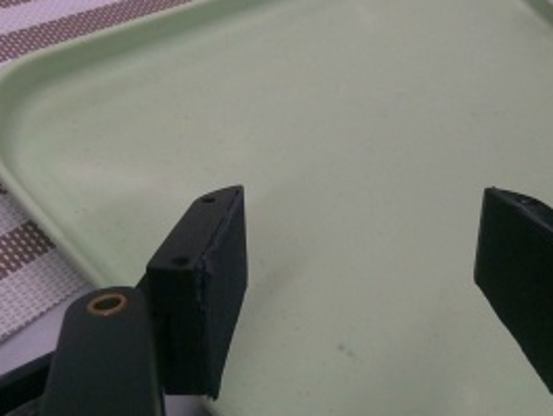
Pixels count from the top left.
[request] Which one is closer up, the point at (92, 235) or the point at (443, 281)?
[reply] the point at (92, 235)
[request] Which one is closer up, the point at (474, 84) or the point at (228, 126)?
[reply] the point at (228, 126)
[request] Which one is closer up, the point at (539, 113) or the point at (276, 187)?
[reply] the point at (276, 187)
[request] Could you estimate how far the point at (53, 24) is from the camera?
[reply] approximately 18.1 centimeters
